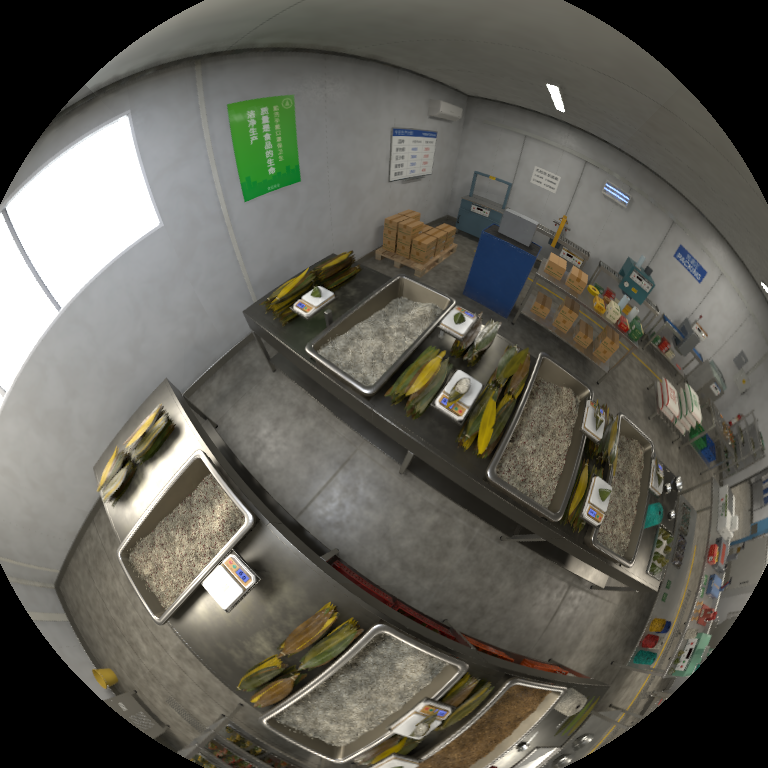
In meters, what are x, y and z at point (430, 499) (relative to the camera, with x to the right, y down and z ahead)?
(0.365, 0.906, 1.842)

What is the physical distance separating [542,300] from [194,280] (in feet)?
12.269

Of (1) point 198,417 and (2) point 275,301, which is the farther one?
(1) point 198,417

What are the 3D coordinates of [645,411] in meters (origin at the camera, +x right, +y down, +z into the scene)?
(3.856, 0.406, 2.332)

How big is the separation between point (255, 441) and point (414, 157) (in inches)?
166.10

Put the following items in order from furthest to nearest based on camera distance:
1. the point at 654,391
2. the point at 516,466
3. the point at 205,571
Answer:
1. the point at 654,391
2. the point at 516,466
3. the point at 205,571

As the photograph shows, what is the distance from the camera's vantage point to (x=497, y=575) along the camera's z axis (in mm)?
1488

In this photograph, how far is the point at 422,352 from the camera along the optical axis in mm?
1576

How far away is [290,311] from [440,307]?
1091 mm

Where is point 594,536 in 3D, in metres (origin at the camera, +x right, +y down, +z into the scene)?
(1.142, 0.827, 0.871)

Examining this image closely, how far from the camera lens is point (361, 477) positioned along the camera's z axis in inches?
75.52

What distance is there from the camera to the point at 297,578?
87.6 centimetres

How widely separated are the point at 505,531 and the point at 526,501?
30.17 inches

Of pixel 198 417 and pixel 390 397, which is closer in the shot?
pixel 390 397

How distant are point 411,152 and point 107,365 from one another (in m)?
4.370

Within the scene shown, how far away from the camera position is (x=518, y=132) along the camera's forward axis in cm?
237.9

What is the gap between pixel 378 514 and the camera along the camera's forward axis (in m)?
1.768

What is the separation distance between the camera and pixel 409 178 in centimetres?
296.2

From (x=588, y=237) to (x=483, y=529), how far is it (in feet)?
16.356

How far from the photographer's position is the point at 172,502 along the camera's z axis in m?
0.973

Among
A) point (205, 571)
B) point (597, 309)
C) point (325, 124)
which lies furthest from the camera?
point (597, 309)

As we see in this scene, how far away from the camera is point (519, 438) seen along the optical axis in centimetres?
130.8

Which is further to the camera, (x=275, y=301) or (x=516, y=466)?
(x=275, y=301)
